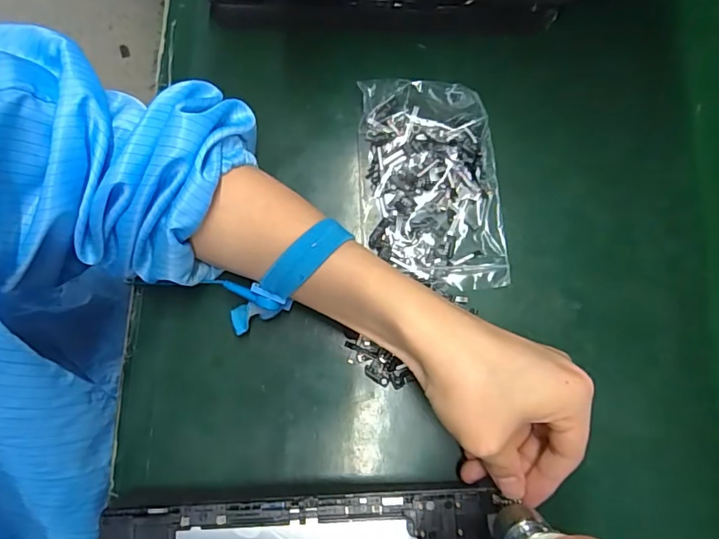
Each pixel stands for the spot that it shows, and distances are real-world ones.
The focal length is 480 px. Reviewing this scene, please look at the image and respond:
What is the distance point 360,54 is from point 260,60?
0.076 metres

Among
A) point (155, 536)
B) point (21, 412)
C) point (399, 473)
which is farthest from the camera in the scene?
point (399, 473)

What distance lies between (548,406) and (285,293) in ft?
0.499

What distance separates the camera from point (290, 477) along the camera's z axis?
307 millimetres

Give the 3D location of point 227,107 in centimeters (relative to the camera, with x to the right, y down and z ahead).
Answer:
(-7.6, -9.4, 27.4)

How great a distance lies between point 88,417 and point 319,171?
0.216 m

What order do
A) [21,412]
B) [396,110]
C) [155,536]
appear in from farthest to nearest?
1. [396,110]
2. [155,536]
3. [21,412]

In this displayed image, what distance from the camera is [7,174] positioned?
8.87 inches

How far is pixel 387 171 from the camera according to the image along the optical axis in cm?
33.5

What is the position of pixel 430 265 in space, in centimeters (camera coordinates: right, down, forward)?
(4.7, -0.3, 32.1)

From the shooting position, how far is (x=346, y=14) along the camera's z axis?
0.352 meters

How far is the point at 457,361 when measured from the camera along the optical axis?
0.798ft

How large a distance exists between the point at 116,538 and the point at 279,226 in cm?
20.0

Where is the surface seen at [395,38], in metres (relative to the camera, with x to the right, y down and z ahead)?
(0.027, -0.174, 0.362)

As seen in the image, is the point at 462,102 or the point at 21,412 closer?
the point at 21,412

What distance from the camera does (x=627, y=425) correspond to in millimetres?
319

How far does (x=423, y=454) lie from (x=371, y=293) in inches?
4.87

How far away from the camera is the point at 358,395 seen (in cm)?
31.3

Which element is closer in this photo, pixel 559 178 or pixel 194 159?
pixel 194 159

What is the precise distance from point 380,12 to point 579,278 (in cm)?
23.5

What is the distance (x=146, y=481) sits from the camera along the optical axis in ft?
0.986

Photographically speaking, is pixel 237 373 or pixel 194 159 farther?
pixel 237 373

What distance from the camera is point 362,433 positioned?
12.18 inches
